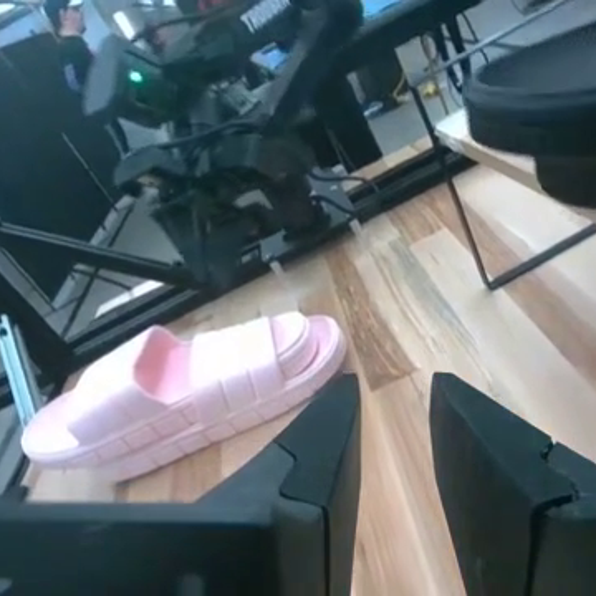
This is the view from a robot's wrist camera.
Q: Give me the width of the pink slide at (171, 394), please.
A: 4 inches
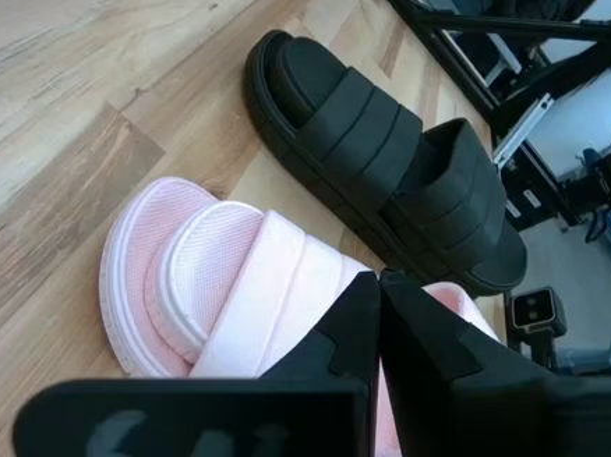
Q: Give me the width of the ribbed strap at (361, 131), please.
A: 3 inches
